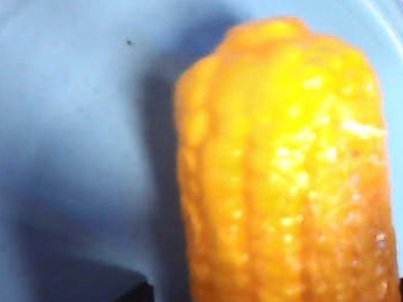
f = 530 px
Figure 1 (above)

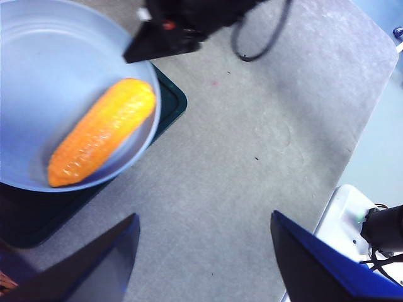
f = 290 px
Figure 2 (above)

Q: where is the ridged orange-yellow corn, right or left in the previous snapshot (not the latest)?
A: Right
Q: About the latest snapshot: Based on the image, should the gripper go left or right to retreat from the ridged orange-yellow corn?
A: Right
